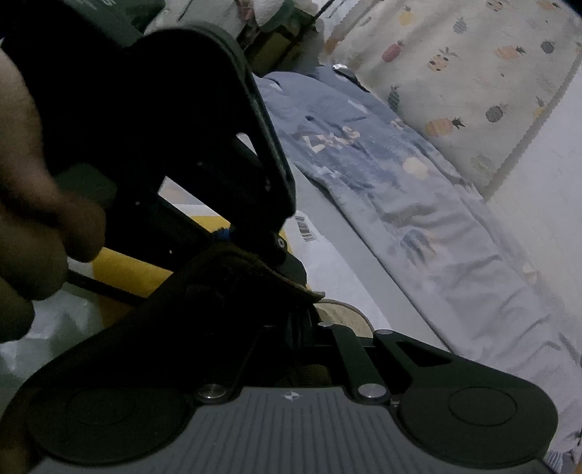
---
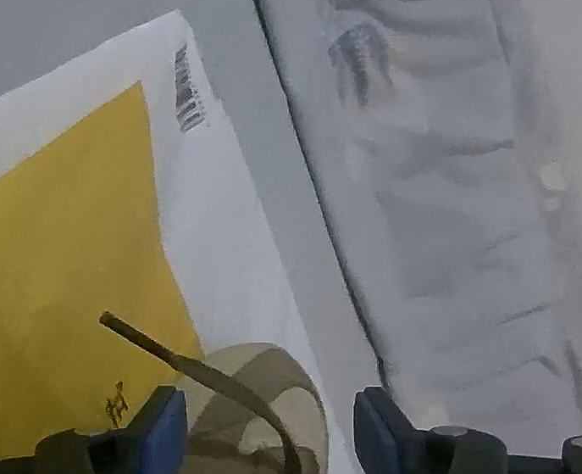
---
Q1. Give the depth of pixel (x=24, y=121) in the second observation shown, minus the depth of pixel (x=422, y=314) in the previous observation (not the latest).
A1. -29.2 cm

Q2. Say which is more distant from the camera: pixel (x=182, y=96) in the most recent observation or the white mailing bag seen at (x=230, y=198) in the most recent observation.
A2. The white mailing bag seen at (x=230, y=198) in the most recent observation

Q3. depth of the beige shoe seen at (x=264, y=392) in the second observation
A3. Around 21.9 cm

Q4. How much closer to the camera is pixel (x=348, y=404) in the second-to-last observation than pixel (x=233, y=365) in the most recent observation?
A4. 17.1 cm

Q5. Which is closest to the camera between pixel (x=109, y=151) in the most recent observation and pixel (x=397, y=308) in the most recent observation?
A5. Pixel (x=109, y=151) in the most recent observation

